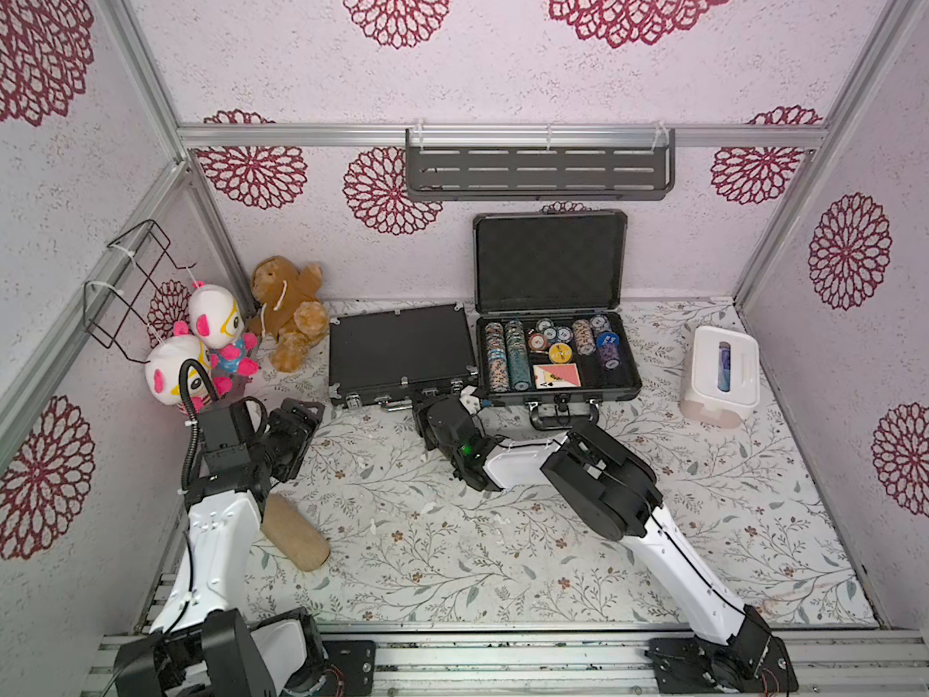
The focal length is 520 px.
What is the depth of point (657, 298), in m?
1.274
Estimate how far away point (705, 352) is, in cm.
104.0
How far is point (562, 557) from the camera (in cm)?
86.3
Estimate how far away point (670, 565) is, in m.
0.633
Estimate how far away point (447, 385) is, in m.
1.023
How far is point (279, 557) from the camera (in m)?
0.856
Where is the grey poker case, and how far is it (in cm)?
(554, 339), 113.7 cm
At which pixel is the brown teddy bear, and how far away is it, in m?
(292, 315), 1.012 m
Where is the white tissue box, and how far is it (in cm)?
(725, 387), 98.8 cm
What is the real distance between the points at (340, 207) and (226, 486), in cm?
67.5
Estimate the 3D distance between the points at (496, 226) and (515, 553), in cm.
63.7
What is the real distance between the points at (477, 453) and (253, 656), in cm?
46.5
